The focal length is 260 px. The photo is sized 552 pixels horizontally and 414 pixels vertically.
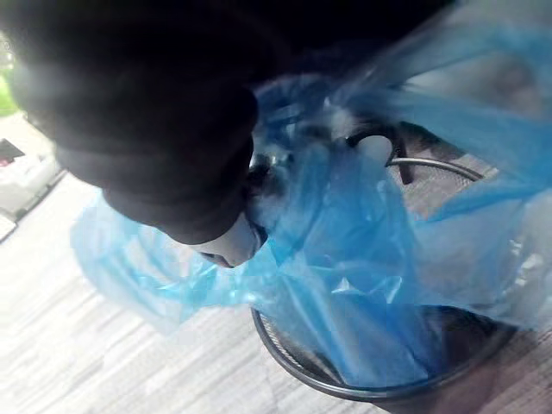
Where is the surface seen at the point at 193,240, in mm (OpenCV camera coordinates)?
(-24, 8, 81)

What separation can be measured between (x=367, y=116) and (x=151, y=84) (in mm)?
95

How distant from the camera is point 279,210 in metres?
0.105

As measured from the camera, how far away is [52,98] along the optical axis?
0.042m

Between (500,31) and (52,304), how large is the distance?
1587mm

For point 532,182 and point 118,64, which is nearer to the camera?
point 118,64

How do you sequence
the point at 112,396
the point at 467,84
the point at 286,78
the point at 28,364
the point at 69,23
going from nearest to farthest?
the point at 69,23, the point at 286,78, the point at 467,84, the point at 112,396, the point at 28,364

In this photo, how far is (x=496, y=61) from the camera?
10.7cm

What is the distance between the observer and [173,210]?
0.067 meters

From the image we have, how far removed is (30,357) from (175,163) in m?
1.433

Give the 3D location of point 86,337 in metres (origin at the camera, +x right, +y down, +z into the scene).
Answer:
(-0.638, 0.423, 0.902)

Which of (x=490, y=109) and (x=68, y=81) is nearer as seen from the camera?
(x=68, y=81)

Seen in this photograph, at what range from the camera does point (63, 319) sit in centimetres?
104.1

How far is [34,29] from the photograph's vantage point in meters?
0.036

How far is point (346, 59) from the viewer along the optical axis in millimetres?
81

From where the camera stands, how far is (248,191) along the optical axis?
90 mm

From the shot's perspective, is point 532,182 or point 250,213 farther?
point 532,182

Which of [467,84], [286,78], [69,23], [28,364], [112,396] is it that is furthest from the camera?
[28,364]

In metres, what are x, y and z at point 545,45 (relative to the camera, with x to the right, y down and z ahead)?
(0.109, -0.067, 0.100)

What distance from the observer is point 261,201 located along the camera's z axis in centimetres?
9.8

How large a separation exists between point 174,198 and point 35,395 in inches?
50.19

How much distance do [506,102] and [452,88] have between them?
0.050 meters

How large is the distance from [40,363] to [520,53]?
1.408m
